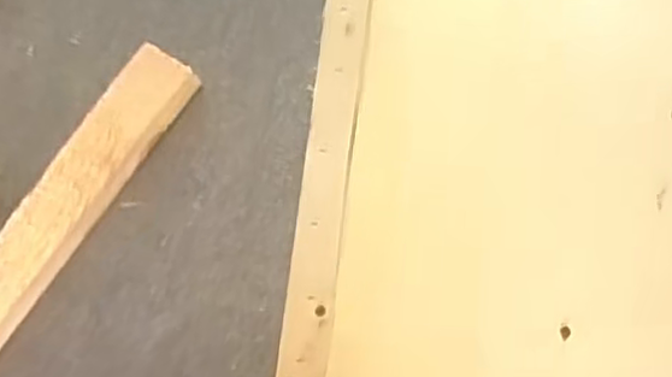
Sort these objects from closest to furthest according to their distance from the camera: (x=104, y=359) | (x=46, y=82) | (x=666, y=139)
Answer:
(x=666, y=139)
(x=104, y=359)
(x=46, y=82)

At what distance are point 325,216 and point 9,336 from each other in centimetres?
20.9

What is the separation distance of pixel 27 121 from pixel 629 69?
39.4 centimetres

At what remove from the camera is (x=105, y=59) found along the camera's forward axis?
22.20 inches

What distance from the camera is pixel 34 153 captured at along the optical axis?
0.558m

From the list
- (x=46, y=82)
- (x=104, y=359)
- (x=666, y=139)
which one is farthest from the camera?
(x=46, y=82)

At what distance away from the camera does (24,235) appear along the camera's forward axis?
1.690 ft

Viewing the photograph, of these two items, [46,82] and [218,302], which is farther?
[46,82]

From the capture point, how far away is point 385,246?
0.480 m

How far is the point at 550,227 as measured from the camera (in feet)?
1.538

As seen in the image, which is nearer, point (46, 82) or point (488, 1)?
point (488, 1)

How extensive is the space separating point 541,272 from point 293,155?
0.180 m

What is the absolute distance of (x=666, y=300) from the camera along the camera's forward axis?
436 mm

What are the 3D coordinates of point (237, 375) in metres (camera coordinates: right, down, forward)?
(-0.059, 0.118, 0.490)

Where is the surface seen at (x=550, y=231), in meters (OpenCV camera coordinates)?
(0.137, 0.027, 0.468)

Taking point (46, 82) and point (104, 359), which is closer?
point (104, 359)

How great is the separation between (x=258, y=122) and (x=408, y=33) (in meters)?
0.115

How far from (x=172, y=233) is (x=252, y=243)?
0.052 m

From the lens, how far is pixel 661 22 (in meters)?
0.483

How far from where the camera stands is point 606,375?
43.8 centimetres

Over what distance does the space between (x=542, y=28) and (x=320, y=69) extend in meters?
0.147

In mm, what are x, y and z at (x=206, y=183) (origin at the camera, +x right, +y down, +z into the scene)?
(-80, -1, 529)

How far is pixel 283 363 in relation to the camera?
0.467m
